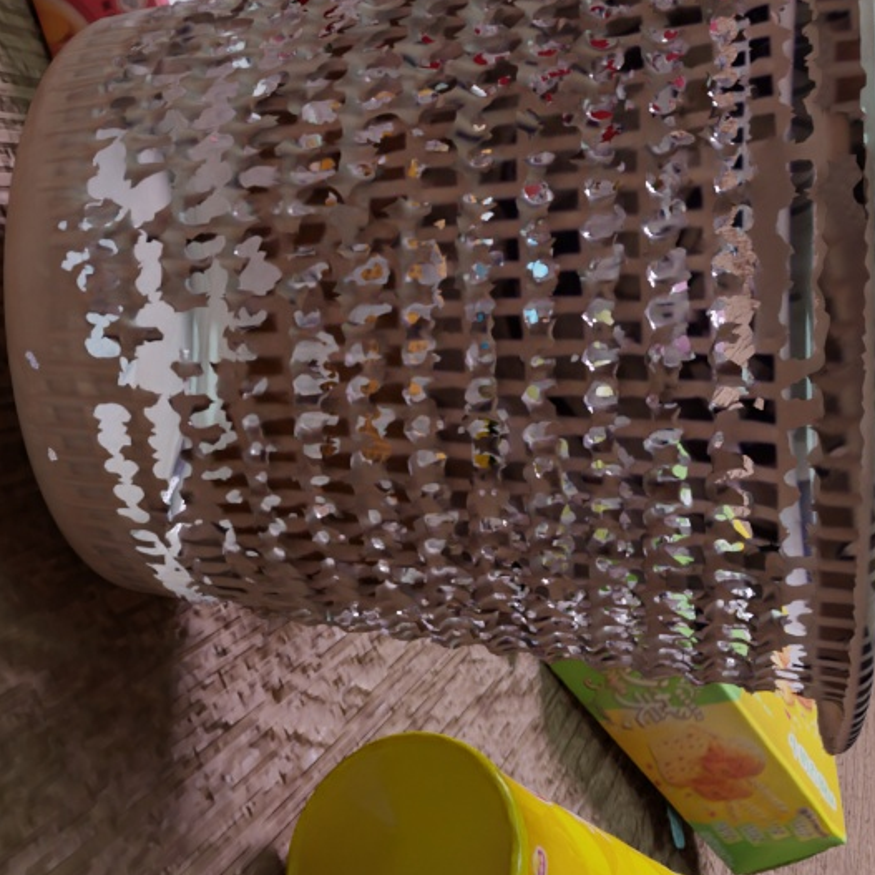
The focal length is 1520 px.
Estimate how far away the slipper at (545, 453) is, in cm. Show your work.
Edges: (546, 294), (557, 577)
True size across the view ≈ 13.9 cm
Size in the image = sqrt((557 - 546)^2 + (577 - 294)^2) = 283 px
Distance from the camera = focal length * true size / size in the image = 1520 * 13.9 / 283 = 74.7 cm
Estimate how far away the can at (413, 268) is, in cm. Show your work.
Edges: (421, 74), (435, 498)
True size across the view ≈ 14.5 cm
Size in the image = sqrt((435 - 421)^2 + (498 - 74)^2) = 424 px
Distance from the camera = focal length * true size / size in the image = 1520 * 14.5 / 424 = 52.0 cm
